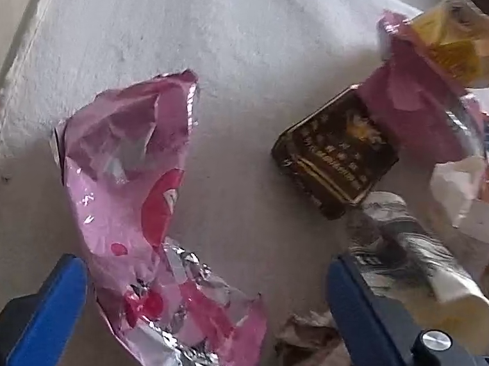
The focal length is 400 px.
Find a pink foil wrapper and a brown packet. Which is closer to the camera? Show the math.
Pink foil wrapper: pixel (156, 216), depth ≈ 14.0 cm
Brown packet: pixel (335, 152), depth ≈ 19.6 cm
Depths: 14.0 < 19.6
Answer: pink foil wrapper
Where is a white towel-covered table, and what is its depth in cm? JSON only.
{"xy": [207, 0], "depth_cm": 23.4}
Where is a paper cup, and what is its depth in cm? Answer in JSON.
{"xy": [430, 275], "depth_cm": 12.6}
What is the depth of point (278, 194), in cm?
20.1
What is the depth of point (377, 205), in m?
0.178
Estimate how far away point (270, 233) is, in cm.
19.2
